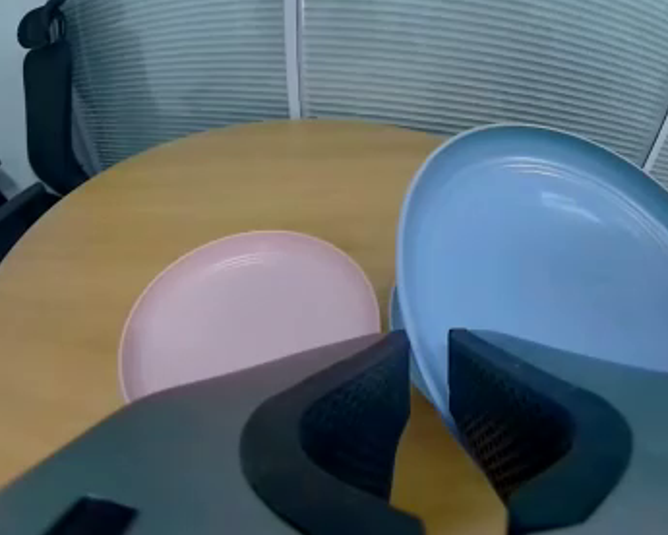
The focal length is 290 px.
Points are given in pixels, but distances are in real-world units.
The distance from the spot at (262,37) to the spot at (523,90) is 742 millimetres.
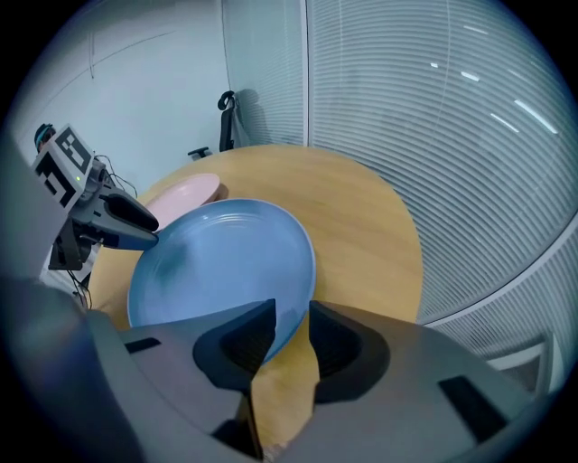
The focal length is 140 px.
The distance from the spot at (364,329) to the spot at (262,122) is 1300 millimetres.
